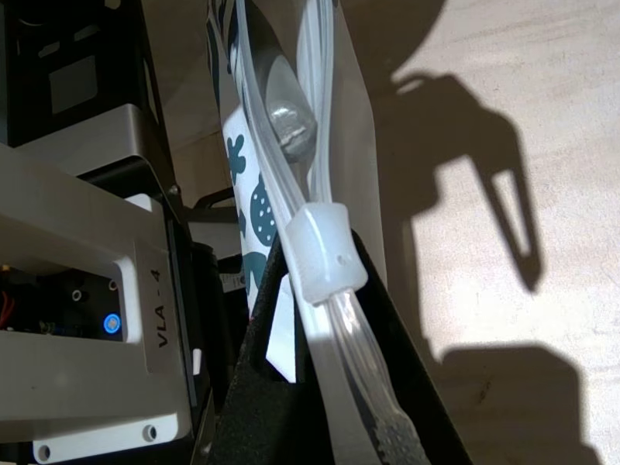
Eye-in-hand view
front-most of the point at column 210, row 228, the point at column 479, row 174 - The point at column 479, row 174.
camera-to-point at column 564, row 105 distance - 8.9 inches.
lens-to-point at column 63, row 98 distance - 18.7 inches.
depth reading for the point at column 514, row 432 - 7.8 inches.
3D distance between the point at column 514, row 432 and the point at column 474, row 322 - 1.8 inches.
